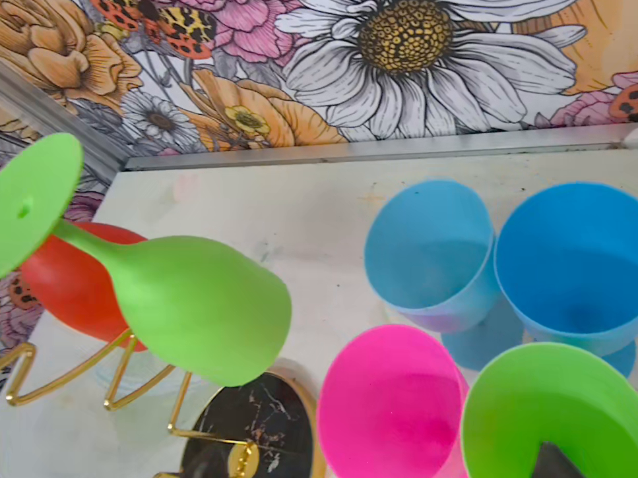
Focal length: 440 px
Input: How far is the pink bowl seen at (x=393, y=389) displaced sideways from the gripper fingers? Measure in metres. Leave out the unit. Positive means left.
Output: -0.013
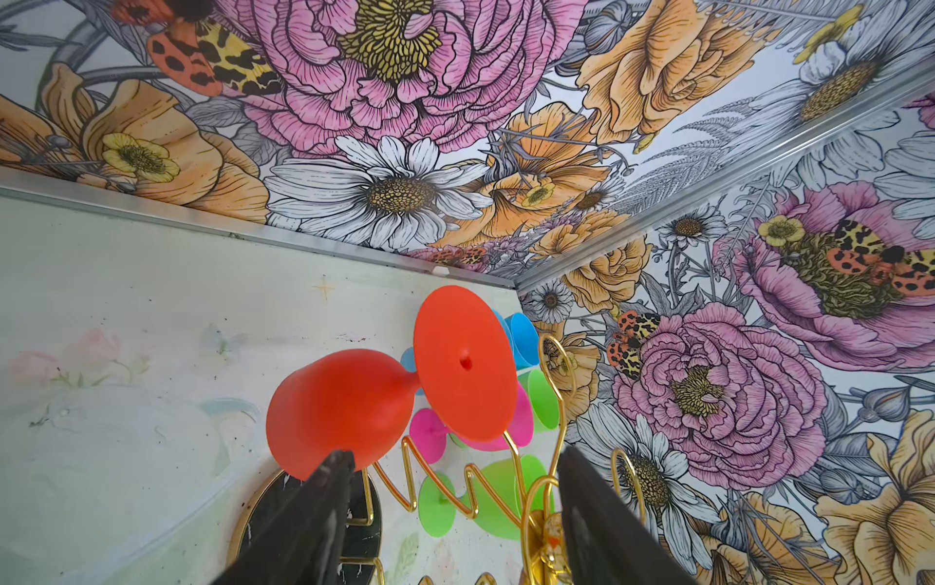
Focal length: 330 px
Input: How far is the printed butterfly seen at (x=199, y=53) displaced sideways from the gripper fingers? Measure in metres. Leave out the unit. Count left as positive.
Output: +0.206
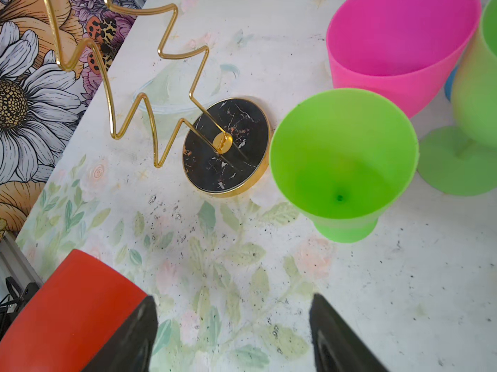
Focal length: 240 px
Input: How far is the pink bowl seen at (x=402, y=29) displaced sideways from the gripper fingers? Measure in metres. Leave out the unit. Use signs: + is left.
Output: -0.141
